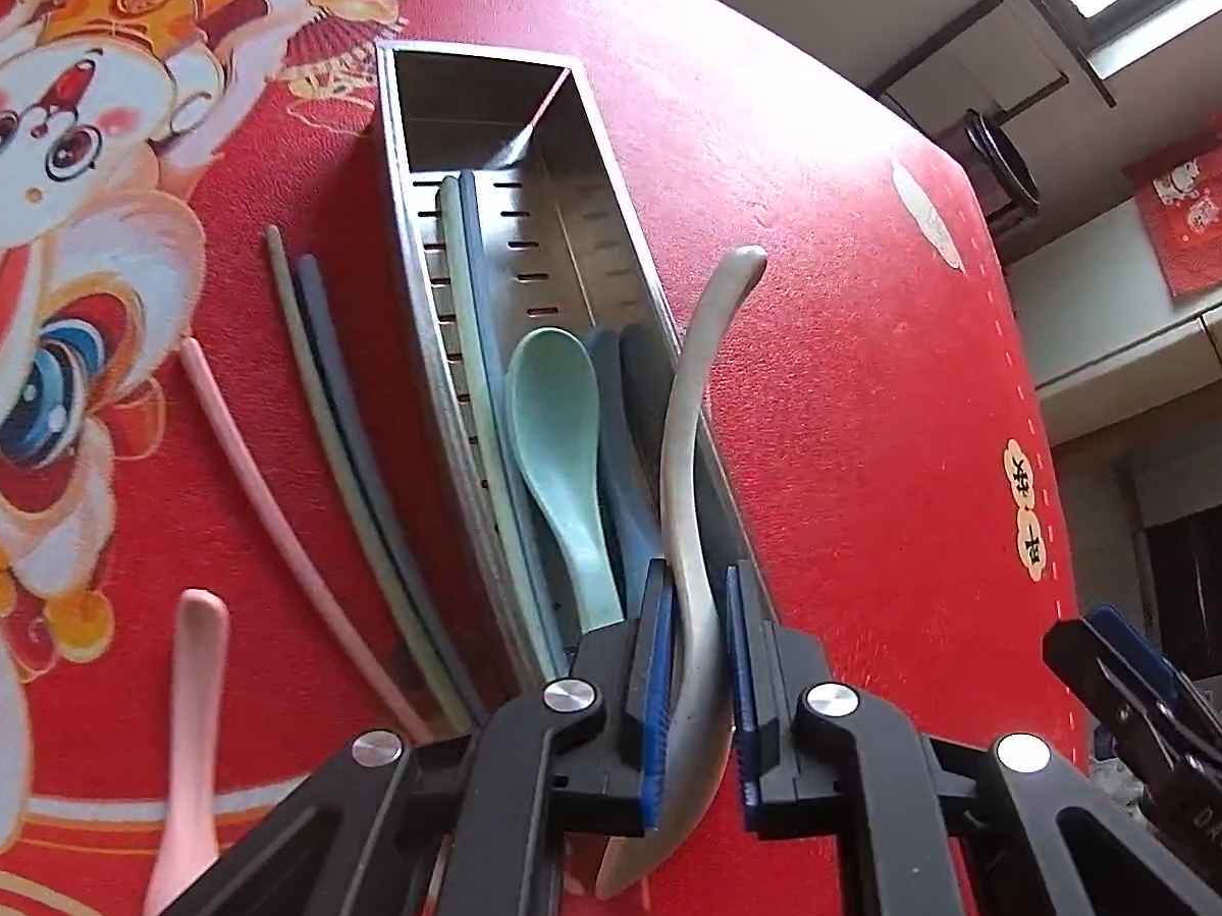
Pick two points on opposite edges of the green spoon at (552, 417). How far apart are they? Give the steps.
Physical span ≈ 8.8 cm
Edges: (544, 328), (569, 580)
Span in pixels = sqrt((569 - 544)^2 + (580 - 328)^2) = 253 px
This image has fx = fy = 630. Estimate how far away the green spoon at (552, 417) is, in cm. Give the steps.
Depth = focal length * physical span / span in pixels = 630 * 8.8 / 253 = 21.9 cm
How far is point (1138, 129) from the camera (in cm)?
134.4
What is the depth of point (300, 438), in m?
0.174
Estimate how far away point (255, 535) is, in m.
0.155
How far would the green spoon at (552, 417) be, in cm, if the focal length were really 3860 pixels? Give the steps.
Depth = focal length * physical span / span in pixels = 3860 * 8.8 / 253 = 134.3 cm
